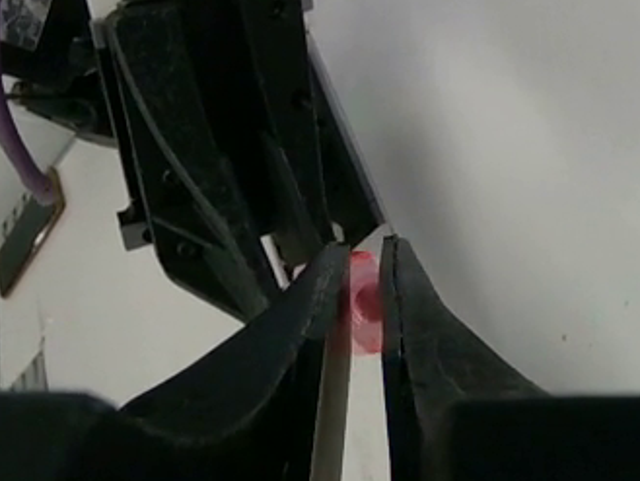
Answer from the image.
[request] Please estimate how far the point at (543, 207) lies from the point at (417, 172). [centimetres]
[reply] 10.4
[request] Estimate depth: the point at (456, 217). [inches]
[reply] 18.7
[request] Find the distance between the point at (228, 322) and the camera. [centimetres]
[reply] 63.9
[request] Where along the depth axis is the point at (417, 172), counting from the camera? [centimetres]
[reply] 50.7
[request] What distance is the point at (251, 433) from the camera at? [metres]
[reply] 0.043
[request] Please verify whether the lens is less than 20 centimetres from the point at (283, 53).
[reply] no
